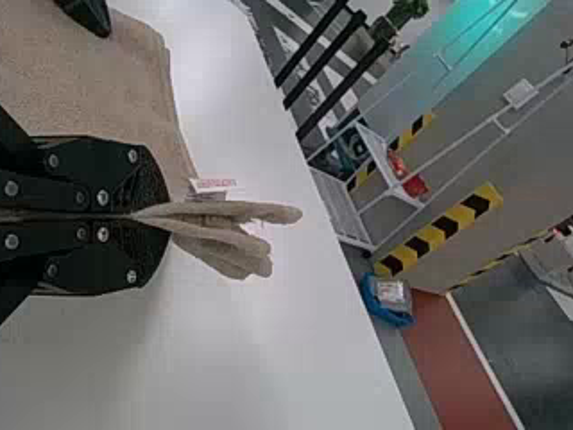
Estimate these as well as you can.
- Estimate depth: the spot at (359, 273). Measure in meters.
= 2.16
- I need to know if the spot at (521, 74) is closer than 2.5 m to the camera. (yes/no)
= Yes
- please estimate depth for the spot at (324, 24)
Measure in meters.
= 2.00
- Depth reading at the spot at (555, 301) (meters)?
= 5.35
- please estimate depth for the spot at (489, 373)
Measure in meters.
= 2.52
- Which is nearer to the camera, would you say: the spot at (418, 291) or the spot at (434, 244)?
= spot at (434, 244)
